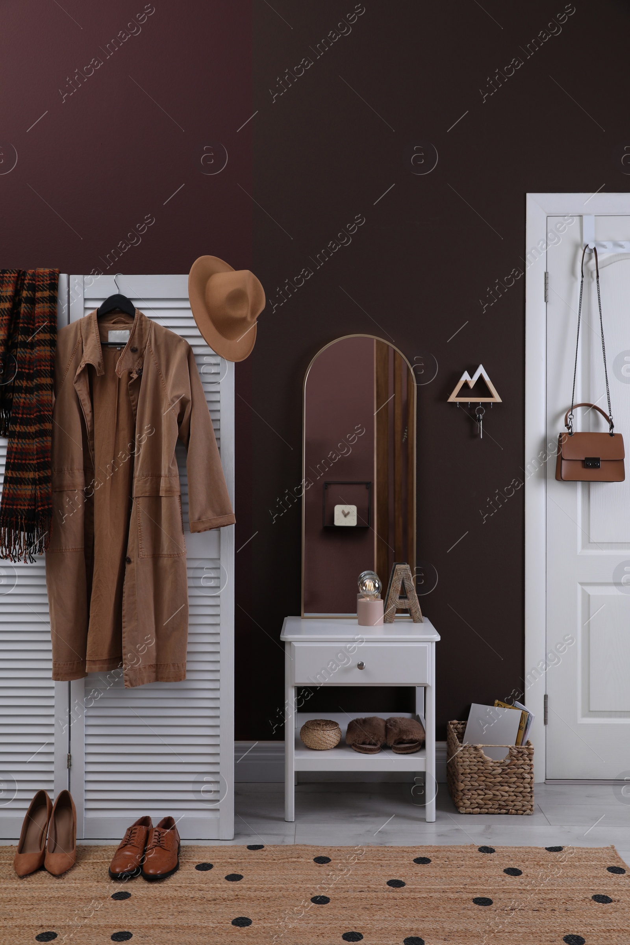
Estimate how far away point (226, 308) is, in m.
2.08
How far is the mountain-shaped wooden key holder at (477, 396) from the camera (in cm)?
259.2
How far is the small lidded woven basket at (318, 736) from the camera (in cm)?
225.8
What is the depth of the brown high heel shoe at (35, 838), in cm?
197.8
